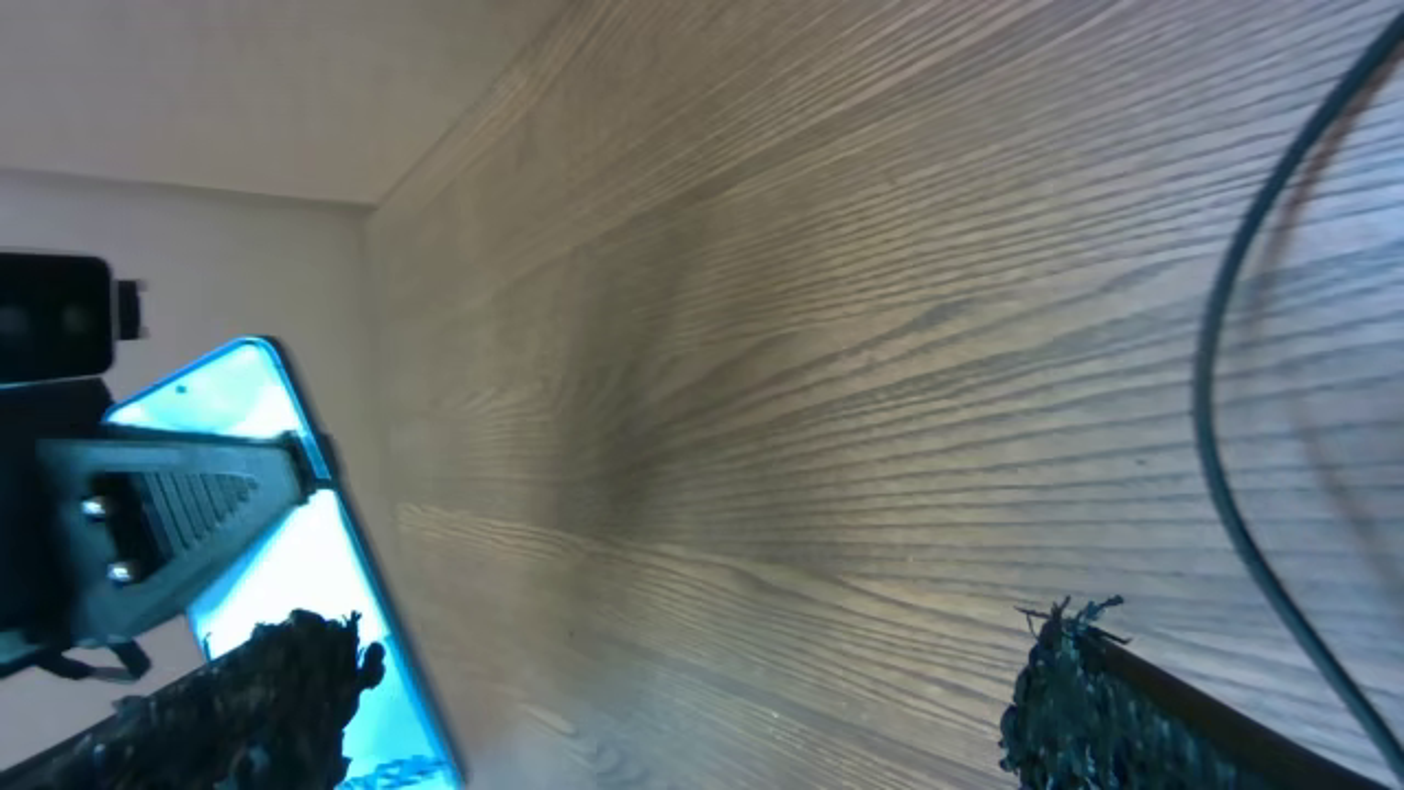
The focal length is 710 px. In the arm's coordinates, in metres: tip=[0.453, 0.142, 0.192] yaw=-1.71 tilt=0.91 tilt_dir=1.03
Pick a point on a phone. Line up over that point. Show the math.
Phone: pixel (231, 396)
Going straight down, the gripper lands at: (1188, 456)
Gap right in the image ≈ -0.190 m
Gap up in the image ≈ 0.018 m
Image right, in the arm's axes = (cos(yaw), sin(yaw)) = (cos(-1.71), sin(-1.71)) = (-0.139, -0.990)
Image up, in the arm's axes = (-sin(yaw), cos(yaw)) = (0.990, -0.139)
Move = gap right × image right + gap up × image up = -0.190 × (-0.139, -0.990) + 0.018 × (0.990, -0.139) = (0.044, 0.186) m
New position = tip + move = (0.453, 0.142) + (0.044, 0.186) = (0.497, 0.328) m
Length of the move = √(0.044² + 0.186²) = 0.191 m
Lined up to begin with (within 0.02 m)? 0.191 ≥ 0.02, so no
